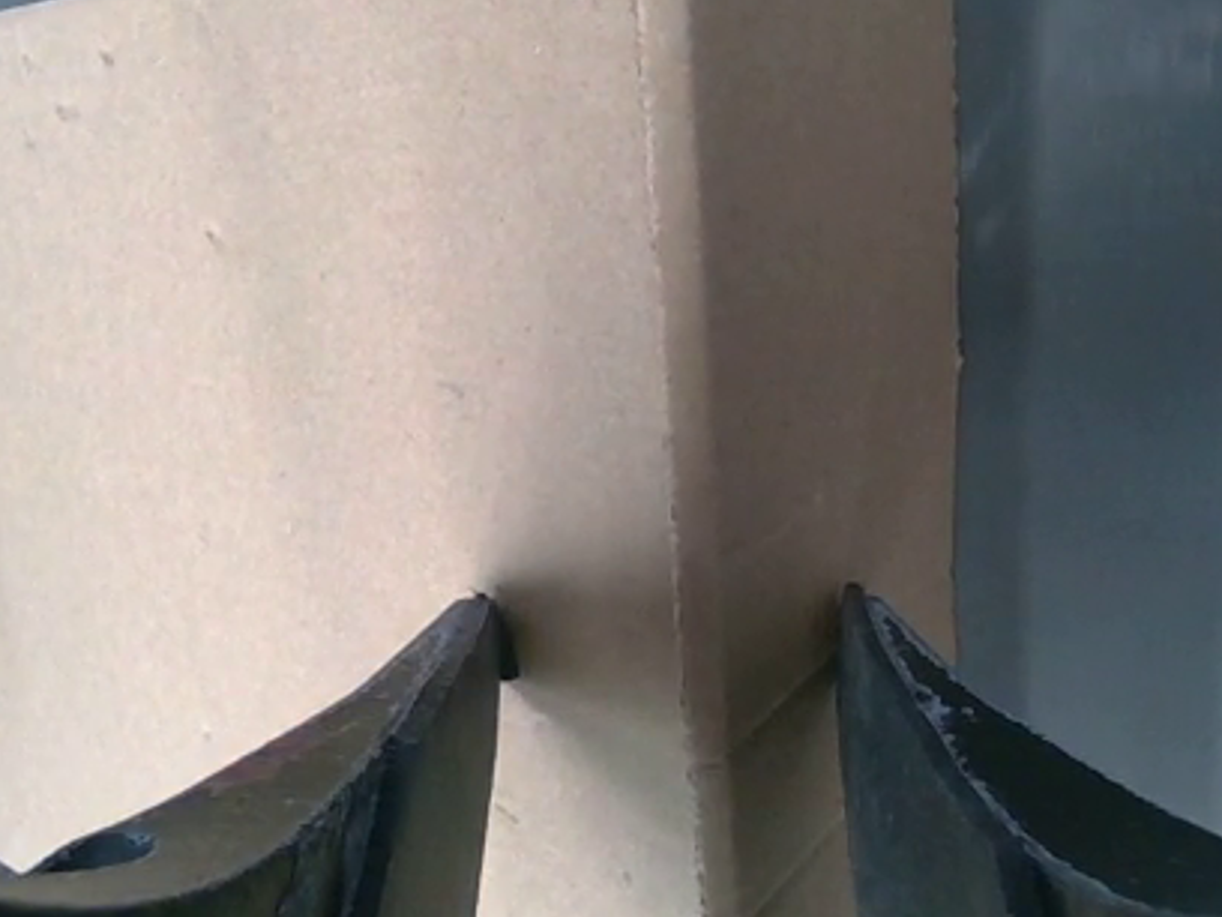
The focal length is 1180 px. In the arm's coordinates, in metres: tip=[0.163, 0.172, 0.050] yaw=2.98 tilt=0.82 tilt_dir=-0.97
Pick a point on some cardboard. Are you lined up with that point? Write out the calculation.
Cardboard: at (274, 301)
Going straight down, the gripper lands at: (674, 618)
Offset right in the image ≈ -0.054 m
Offset up in the image ≈ 0.037 m
Image right, in the arm's axes = (cos(yaw), sin(yaw)) = (cos(2.98), sin(2.98)) = (-0.987, 0.161)
Image up, in the arm's axes = (-sin(yaw), cos(yaw)) = (-0.161, -0.987)
Move = offset right × image right + offset up × image up = -0.054 × (-0.987, 0.161) + 0.037 × (-0.161, -0.987) = (0.047, -0.045) m
Goal = tip + move = (0.163, 0.172) + (0.047, -0.045) = (0.210, 0.127) m
Distance to move = √(0.047² + (-0.045)²) = 0.065 m
Lined up (within 0.02 m)? 0.065 ≥ 0.02, so no
